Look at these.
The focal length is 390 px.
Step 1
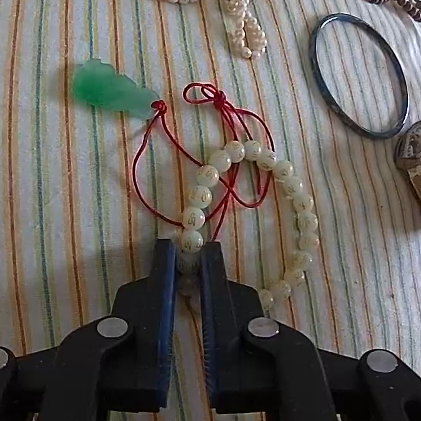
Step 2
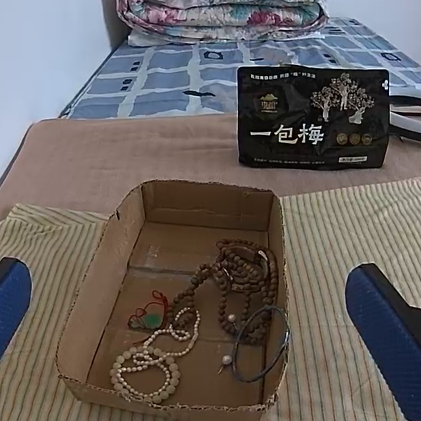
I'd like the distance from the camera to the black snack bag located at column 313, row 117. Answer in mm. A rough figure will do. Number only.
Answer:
548
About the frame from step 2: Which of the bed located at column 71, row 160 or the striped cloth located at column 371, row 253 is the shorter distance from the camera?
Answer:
striped cloth
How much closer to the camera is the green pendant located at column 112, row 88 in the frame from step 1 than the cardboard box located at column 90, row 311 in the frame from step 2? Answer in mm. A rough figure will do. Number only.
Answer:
197
